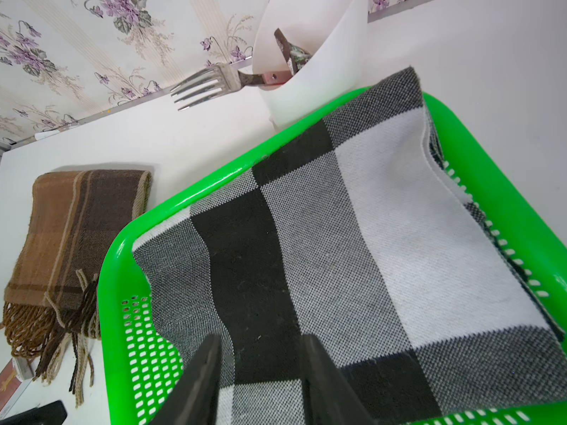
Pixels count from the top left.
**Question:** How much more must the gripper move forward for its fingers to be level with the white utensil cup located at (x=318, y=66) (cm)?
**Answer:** 15.7 cm

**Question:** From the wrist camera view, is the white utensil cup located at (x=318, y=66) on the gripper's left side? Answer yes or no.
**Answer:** no

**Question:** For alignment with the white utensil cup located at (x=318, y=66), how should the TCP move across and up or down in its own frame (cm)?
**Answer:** 4.9 cm right, 10.0 cm up

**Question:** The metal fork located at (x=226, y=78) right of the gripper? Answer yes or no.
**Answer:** no

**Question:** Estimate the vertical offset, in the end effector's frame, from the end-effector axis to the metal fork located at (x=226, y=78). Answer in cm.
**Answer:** 9.2 cm up

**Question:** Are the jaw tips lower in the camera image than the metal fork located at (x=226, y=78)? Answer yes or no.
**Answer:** yes

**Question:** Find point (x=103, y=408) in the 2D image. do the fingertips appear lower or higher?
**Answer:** higher

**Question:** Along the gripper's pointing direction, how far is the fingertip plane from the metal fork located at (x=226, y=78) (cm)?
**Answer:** 17.8 cm

